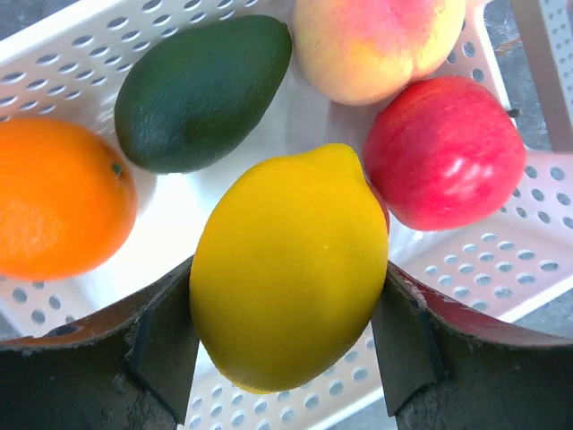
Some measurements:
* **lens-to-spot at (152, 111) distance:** 6.0 inches
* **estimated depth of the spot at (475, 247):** 8.8 inches
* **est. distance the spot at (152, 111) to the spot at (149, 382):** 4.4 inches
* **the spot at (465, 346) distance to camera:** 2.6 inches
